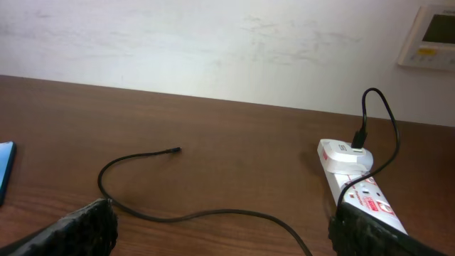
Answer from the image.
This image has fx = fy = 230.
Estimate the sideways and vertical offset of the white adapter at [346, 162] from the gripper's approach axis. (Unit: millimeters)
Right by 175 mm, down by 115 mm.
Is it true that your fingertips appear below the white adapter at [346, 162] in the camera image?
Yes.
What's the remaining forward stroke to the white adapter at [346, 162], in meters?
About 0.213 m.
